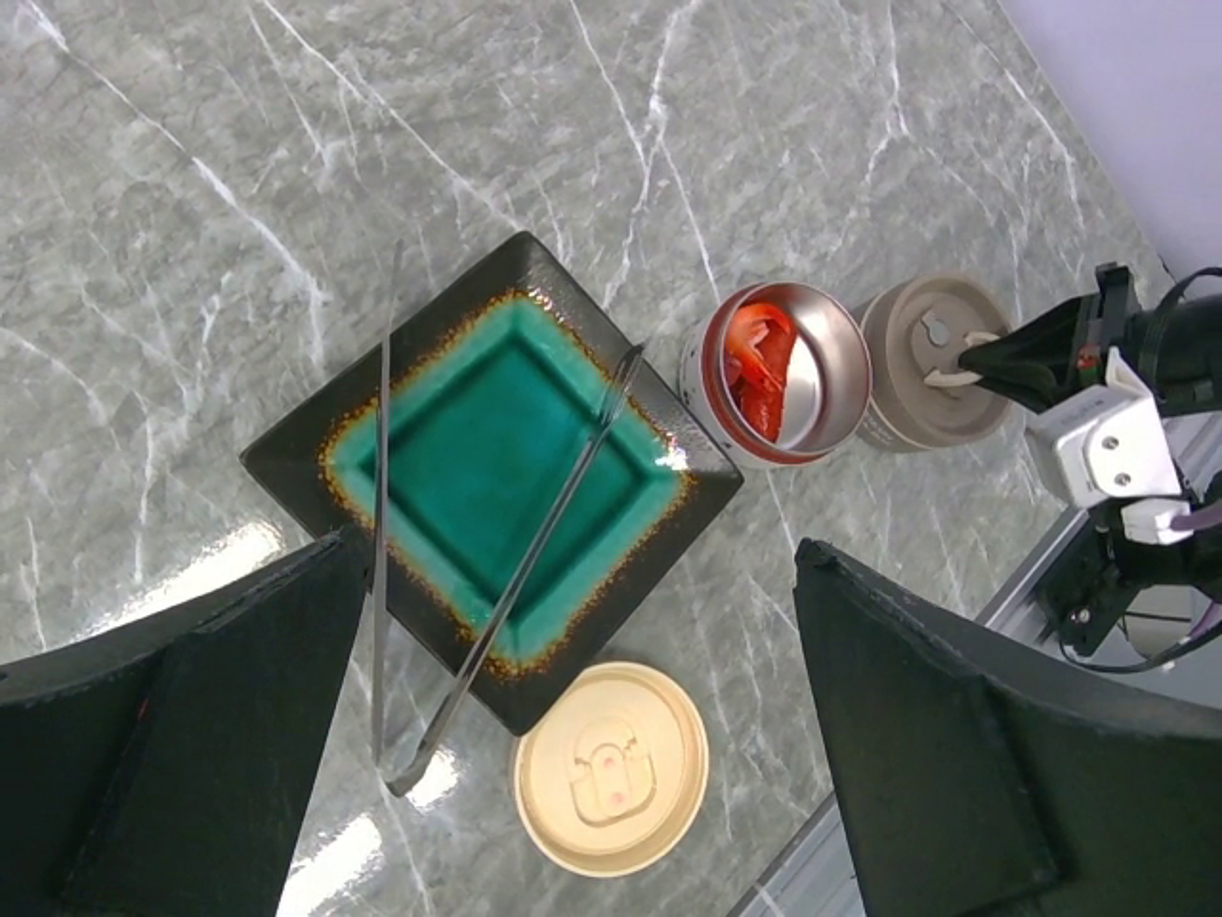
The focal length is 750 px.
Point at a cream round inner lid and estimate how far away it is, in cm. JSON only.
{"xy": [611, 770], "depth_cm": 43.4}
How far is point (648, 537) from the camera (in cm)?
44.8
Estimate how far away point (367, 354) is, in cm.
39.5
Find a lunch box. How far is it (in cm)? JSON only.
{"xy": [781, 373], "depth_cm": 48.2}
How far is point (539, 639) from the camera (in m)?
0.42
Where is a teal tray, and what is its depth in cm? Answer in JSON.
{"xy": [289, 461], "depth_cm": 37.7}
